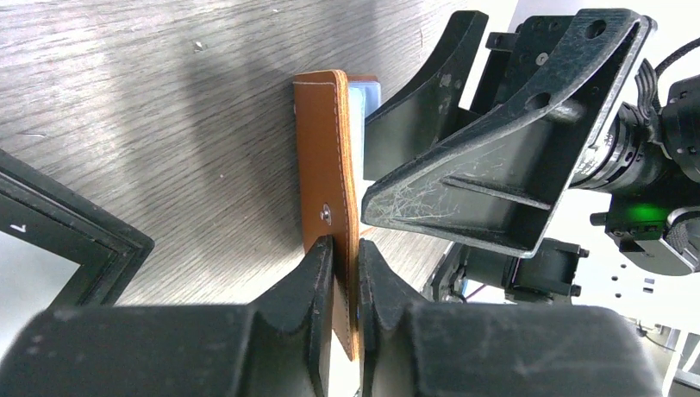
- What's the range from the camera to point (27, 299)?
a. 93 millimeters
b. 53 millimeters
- a.
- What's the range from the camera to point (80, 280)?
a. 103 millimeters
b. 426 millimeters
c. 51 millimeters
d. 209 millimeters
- a.
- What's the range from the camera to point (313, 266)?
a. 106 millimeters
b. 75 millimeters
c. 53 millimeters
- a.
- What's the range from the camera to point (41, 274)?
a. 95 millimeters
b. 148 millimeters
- a.
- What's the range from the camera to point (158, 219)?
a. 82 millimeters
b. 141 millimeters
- b.
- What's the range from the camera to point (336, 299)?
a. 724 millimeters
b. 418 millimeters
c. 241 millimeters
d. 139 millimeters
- d.
